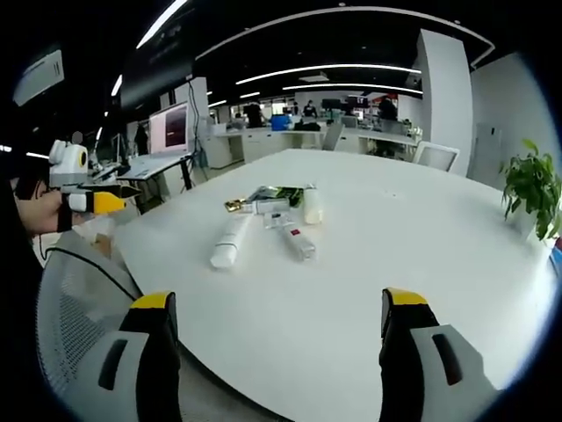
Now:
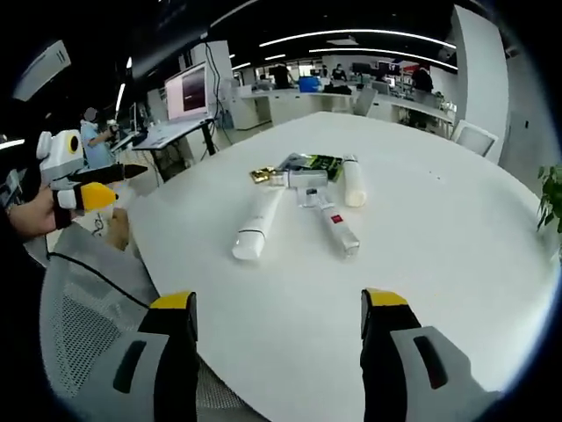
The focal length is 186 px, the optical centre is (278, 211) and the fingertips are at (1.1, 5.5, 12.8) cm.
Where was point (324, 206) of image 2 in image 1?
[285, 224]
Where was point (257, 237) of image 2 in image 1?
[231, 249]
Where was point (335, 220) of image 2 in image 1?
[294, 233]
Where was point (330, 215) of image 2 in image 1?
[290, 230]
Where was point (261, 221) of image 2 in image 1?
[234, 237]
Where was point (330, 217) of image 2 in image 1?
[290, 232]
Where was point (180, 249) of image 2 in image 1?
[164, 262]
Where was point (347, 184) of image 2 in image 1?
[306, 206]
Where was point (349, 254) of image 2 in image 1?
[307, 257]
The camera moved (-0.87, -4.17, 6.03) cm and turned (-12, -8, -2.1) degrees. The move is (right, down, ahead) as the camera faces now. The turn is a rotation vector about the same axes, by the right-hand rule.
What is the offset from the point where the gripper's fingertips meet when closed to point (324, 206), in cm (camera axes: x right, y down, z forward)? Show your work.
Match in image 1: (285, 224)
Lens distortion: small
Without the rotation = (285, 224) rotated by (12, 8, 2.1) degrees = (312, 185)
Disparity in y = 185 − 206 = -21 px
Pixels from centre = 185 − 211 = -26 px
Depth = (focal length × move down − pixels from centre × move ahead) / disparity = (186 × (-4.17) − (-26) × 6.03) / (-21) = (-775.62 − (-156.78)) / (-21) = -618.84 / (-21) = 29.5 cm
Right of the camera ≈ 7.5 cm
Down from the camera ≈ -0.9 cm
From the fingertips = (right, down, depth) − fingertips = (7.5, -0.9, 29.5) − (1.1, 5.5, 12.8) = (6.4, -6.4, 16.7) cm
Is that point where the fingertips would close? no
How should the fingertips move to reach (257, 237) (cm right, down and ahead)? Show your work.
Match in image 1: (231, 249)
Lens distortion: small
Without the rotation = (231, 249) rotated by (12, 8, 2.1) degrees = (258, 208)
Disparity in y = 208 − 237 = -29 px
Pixels from centre = 208 − 211 = -3 px
Depth = (focal length × move down − pixels from centre × move ahead) / disparity = (186 × (-4.17) − (-3) × 6.03) / (-29) = (-775.62 − (-18.09)) / (-29) = -757.53 / (-29) = 26.1 cm
Right of the camera = (x − centre x) × depth / focal length = (257 − 278) × 26.1 / 186 = -2.9 cm
Down from the camera = (y − centre y) × depth / focal length = (237 − 211) × 26.1 / 186 = 3.6 cm
From the fingertips = (right, down, depth) − fingertips = (-2.9, 3.6, 26.1) − (1.1, 5.5, 12.8) = (-4.0, -1.9, 13.3) cm
Is that point where the fingertips would close? no
